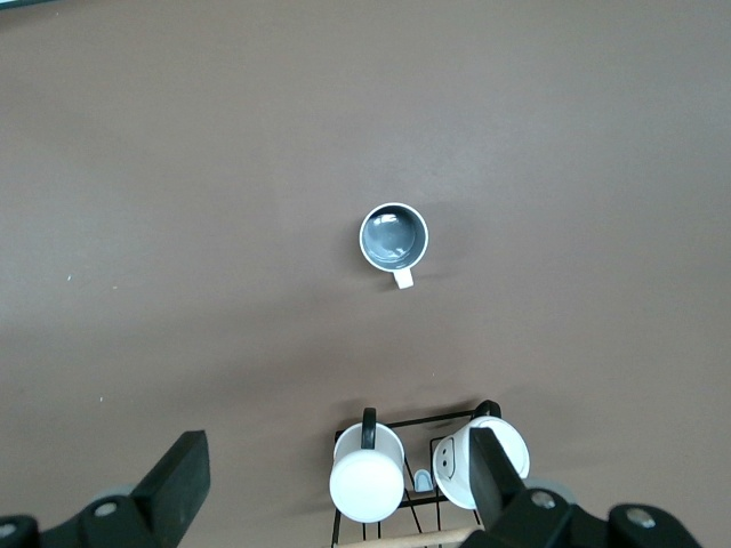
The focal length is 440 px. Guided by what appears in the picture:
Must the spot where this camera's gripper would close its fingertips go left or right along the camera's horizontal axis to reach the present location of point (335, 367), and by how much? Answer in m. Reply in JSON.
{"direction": "left", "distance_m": 0.037}

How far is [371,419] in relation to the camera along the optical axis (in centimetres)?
52.7

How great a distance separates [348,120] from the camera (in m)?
0.596

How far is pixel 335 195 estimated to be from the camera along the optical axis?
60.9 centimetres

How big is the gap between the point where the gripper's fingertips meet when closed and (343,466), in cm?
36.1

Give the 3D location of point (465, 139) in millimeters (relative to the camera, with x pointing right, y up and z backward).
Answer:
(131, 184, -598)

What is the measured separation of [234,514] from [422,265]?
47.2cm

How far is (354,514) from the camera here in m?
0.489

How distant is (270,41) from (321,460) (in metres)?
0.594

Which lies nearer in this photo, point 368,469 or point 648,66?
point 368,469

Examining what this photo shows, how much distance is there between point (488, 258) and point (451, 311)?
0.090m

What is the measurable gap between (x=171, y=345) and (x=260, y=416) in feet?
0.543

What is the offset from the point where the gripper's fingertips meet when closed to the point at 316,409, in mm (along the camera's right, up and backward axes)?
(-65, -136, -483)

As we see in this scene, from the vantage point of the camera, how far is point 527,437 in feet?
2.130

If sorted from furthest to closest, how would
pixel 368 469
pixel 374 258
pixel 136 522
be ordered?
pixel 374 258 > pixel 368 469 > pixel 136 522

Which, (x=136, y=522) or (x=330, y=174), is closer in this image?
(x=136, y=522)

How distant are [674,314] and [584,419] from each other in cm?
19.8

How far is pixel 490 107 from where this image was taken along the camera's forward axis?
0.592 metres

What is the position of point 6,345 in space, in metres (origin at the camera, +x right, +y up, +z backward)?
(-0.529, -0.102, -0.640)

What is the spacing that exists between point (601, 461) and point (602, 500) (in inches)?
2.46

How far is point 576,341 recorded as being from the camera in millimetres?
631

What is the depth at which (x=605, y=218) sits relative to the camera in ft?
1.997

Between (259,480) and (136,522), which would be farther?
(259,480)

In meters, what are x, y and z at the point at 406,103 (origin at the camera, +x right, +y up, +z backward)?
(0.051, 0.232, -0.592)

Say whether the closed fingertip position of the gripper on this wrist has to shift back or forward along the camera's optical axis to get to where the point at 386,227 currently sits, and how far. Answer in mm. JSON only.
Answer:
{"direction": "forward", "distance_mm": 423}

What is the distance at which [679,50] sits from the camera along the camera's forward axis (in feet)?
1.899

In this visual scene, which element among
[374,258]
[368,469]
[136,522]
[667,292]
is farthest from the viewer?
[667,292]
